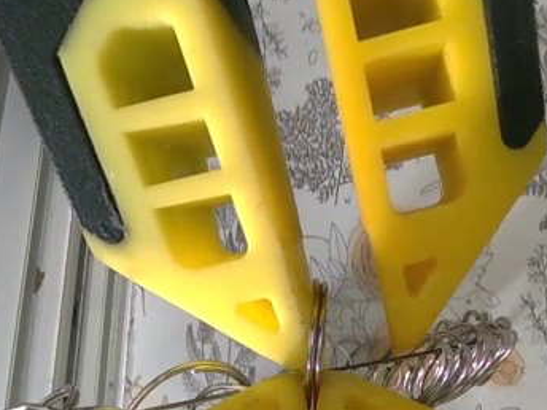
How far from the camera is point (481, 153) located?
0.264 feet

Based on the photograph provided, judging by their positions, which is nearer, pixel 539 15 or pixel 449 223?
pixel 449 223

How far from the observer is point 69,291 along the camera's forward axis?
27.3cm

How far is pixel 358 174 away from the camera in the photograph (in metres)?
0.082

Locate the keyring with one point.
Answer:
(453,355)

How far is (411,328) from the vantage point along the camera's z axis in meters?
0.089

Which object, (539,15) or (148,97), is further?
(539,15)

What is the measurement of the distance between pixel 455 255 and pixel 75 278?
0.724 ft

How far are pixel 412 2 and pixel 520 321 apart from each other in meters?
0.200

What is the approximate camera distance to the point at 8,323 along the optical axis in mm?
268

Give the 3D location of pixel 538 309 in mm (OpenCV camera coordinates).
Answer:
(108, 42, 251)

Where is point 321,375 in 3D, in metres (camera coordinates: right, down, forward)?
(0.007, 0.024, 0.088)

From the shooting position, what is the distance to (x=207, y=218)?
0.324ft

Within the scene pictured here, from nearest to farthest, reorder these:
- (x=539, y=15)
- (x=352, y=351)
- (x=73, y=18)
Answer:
1. (x=73, y=18)
2. (x=352, y=351)
3. (x=539, y=15)

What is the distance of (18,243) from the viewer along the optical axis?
0.278 meters

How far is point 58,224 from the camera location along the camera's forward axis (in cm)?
28.2

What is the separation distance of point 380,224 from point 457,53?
0.025 metres

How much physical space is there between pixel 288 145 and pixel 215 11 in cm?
19.7
